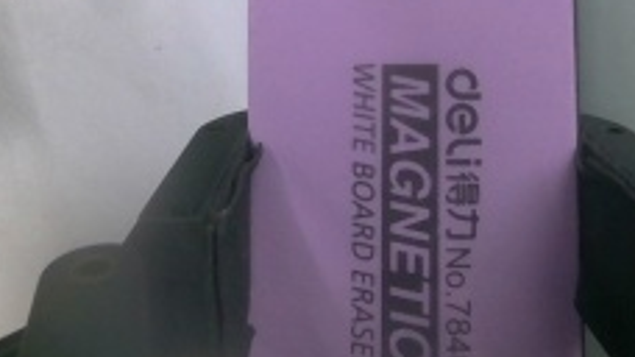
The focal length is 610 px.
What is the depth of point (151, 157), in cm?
26.1
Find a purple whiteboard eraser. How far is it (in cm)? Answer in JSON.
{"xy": [416, 355], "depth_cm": 8.7}
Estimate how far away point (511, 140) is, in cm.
8.7
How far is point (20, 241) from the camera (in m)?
0.228
